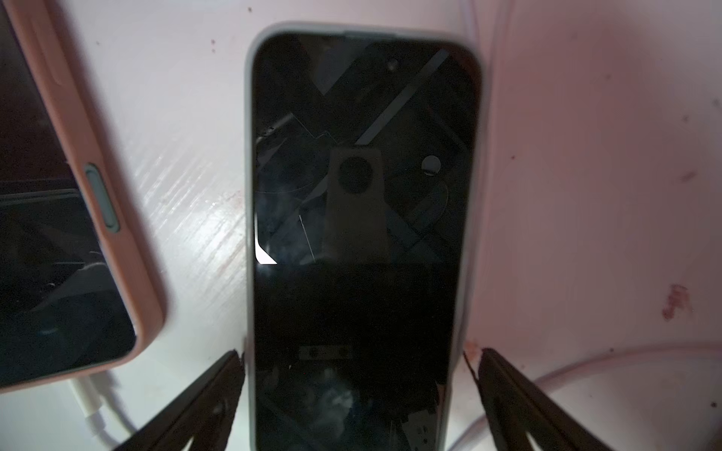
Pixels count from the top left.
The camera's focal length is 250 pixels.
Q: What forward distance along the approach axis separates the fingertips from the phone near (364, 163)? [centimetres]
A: 2.1
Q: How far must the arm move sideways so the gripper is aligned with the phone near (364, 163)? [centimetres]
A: 0.2 right
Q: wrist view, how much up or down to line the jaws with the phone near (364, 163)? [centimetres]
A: 6.6 up
